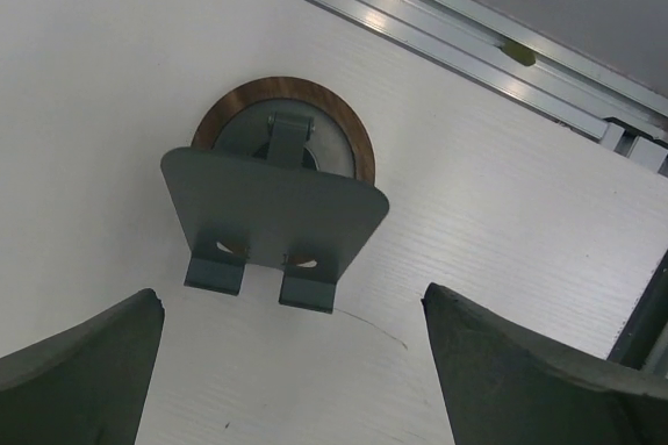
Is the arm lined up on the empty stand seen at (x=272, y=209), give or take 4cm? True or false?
true
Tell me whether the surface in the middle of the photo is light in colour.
Yes, it's white.
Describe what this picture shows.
A dark grey stand with a round, brown-rimmed base sits on a white surface between two dark gripper fingers, with a metal rail in the upper right corner.
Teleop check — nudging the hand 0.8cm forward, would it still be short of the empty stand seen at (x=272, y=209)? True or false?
true
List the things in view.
Grey stand, white surface, metal rail, gripper fingers
